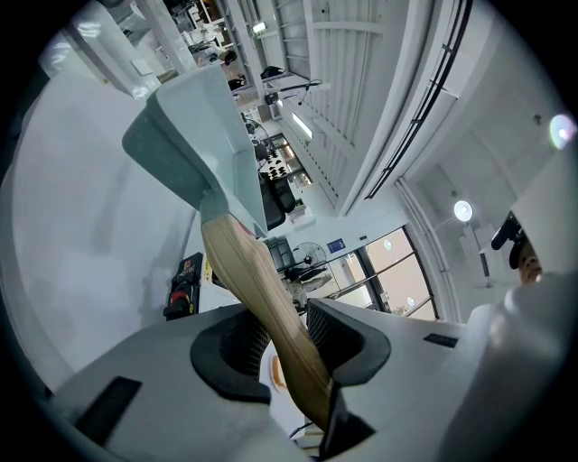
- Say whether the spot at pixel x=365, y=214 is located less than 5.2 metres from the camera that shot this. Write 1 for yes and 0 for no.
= 1
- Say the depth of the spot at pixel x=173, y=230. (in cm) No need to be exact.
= 25
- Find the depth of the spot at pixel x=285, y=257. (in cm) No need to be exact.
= 356
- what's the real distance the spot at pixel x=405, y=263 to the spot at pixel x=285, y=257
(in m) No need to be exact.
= 3.72
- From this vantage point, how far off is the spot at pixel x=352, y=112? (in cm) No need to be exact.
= 174
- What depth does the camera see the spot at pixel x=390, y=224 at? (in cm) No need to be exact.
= 368
